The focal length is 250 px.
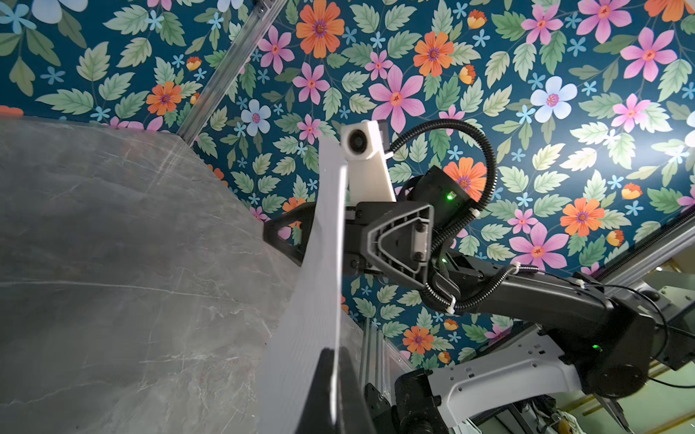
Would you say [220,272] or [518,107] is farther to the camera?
[518,107]

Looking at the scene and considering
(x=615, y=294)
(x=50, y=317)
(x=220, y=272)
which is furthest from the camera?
(x=220, y=272)

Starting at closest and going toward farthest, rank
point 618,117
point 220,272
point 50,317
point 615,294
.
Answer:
1. point 50,317
2. point 615,294
3. point 220,272
4. point 618,117

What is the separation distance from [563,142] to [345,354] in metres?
0.753

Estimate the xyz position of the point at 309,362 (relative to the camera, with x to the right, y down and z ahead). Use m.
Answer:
(-0.015, 0.054, 0.099)

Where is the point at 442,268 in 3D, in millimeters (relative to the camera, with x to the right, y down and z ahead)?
(107, 56, 289)

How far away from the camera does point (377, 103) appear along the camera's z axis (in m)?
0.637

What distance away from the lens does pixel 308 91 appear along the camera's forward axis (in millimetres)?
648

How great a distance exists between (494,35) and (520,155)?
265 mm

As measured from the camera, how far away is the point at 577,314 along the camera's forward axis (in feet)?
1.026

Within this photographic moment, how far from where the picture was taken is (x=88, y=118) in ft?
1.511

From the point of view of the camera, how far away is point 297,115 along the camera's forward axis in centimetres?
66.0

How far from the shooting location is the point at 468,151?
0.636 meters

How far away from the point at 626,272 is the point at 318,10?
3.112 ft

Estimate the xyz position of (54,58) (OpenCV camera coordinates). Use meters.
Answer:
(-0.445, -0.227, 0.364)

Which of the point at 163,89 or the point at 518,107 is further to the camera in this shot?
the point at 518,107

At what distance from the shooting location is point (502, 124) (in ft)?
2.013

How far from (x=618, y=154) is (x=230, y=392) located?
895 millimetres

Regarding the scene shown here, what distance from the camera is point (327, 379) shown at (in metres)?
0.076

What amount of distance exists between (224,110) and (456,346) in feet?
2.962

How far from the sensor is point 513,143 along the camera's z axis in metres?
0.618

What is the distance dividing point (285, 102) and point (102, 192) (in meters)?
0.432

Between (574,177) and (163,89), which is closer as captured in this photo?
(163,89)
